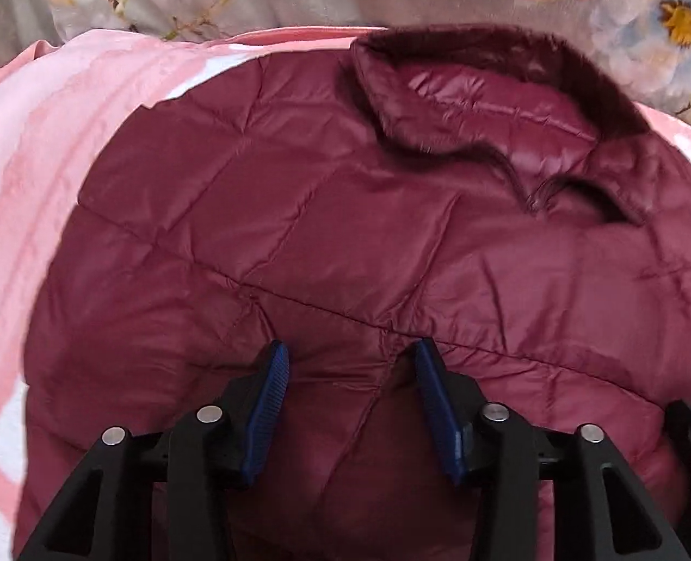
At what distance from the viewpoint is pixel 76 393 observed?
0.380ft

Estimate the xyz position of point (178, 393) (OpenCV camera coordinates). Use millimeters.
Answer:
(-68, 47, 121)

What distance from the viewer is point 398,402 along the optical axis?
0.383ft

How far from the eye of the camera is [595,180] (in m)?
0.160

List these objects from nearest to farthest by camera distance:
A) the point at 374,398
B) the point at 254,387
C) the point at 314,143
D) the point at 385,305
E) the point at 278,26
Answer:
the point at 254,387, the point at 374,398, the point at 385,305, the point at 314,143, the point at 278,26

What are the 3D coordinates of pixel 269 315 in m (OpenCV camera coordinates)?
(-0.032, 0.015, 0.139)

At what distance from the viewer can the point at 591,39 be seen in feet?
0.729

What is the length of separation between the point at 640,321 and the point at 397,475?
0.453 feet

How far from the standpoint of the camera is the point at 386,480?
0.330ft

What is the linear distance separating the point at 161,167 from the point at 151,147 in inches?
1.01

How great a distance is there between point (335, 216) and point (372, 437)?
0.104 meters

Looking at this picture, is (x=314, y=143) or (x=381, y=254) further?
(x=314, y=143)

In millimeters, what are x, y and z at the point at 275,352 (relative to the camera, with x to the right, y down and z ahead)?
(-23, 24, 109)

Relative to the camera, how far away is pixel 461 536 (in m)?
0.085

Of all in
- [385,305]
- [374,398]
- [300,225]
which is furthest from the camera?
[300,225]

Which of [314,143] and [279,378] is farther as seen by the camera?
[314,143]

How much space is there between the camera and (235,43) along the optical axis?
30.6cm

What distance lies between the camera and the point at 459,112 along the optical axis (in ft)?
0.672

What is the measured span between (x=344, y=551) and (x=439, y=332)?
3.66 inches

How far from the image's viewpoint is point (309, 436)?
112 mm

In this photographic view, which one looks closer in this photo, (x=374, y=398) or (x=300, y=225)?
(x=374, y=398)

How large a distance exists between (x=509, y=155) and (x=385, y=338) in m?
0.145

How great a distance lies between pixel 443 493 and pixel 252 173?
17.8cm
